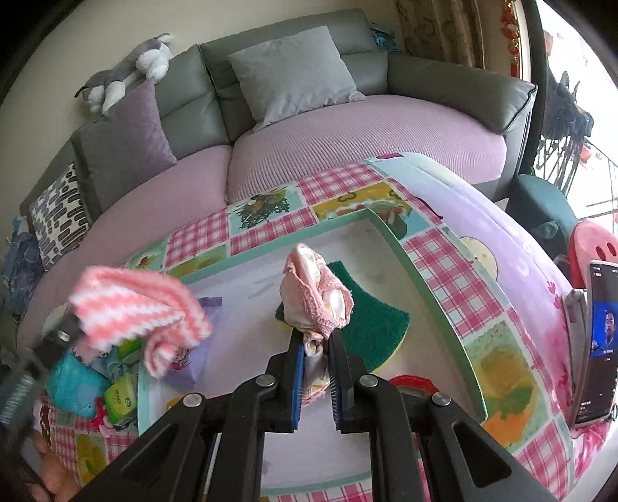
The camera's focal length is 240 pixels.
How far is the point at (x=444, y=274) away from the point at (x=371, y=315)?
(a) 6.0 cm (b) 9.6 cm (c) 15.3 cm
b

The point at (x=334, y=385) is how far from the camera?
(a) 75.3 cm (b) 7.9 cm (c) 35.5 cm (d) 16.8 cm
b

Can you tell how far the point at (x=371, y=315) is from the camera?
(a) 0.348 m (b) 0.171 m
b

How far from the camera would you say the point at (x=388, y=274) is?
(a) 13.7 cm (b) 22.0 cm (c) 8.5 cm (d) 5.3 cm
b

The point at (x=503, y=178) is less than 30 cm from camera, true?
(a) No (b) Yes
a

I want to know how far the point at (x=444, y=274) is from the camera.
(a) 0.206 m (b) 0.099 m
a

